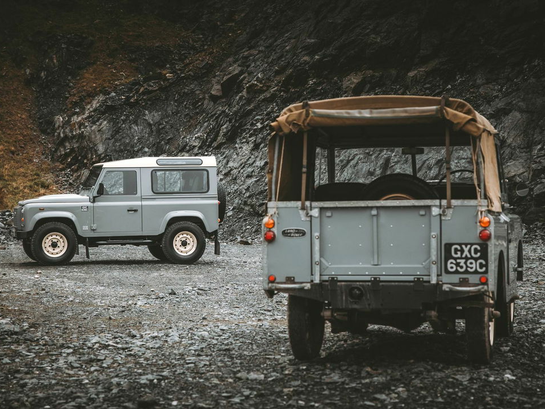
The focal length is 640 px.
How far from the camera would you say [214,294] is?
11.1m

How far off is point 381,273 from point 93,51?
110 feet

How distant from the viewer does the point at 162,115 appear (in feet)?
104

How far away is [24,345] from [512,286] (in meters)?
5.54

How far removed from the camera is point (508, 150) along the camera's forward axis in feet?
70.6

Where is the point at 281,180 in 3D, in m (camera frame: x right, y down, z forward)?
(0.09, -0.24, 6.43)

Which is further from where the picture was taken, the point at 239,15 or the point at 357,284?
the point at 239,15

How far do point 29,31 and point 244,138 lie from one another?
1839 centimetres

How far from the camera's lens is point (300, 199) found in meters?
6.69

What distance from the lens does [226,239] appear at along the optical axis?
23.7m

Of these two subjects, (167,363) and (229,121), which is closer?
(167,363)

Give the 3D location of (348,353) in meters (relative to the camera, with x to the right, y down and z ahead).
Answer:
(0.78, 1.52, 6.58)

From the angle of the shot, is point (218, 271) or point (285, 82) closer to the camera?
point (218, 271)

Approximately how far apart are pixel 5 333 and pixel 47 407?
3.22 m

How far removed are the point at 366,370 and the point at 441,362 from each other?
2.61ft

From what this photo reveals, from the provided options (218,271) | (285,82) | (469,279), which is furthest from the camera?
(285,82)

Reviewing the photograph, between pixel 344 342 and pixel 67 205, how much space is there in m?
10.5

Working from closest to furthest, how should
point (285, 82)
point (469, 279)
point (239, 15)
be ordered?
point (469, 279), point (285, 82), point (239, 15)

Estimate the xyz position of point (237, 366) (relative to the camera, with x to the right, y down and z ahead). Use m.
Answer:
(-0.33, 1.52, 6.02)

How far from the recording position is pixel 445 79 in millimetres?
25010

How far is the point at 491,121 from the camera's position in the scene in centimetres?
2269

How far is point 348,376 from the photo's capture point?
5.54 metres

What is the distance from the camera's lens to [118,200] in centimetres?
1606
